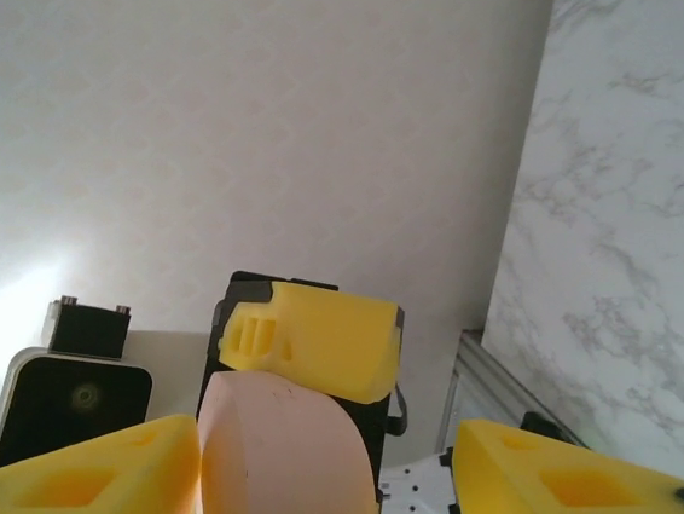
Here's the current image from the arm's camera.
Pixel (528,71) has a depth from the camera of 71.1 centimetres.
In this image, the depth of pixel (462,26) is roughly 67.6 centimetres.
Between pixel (527,402) and pixel (294,437), the nearer to the camera turns out to be pixel (294,437).
From the viewpoint of this photo, pixel (294,40) is 63.3 centimetres away.
The estimated depth of pixel (57,183) from the camera is 61.2 centimetres.
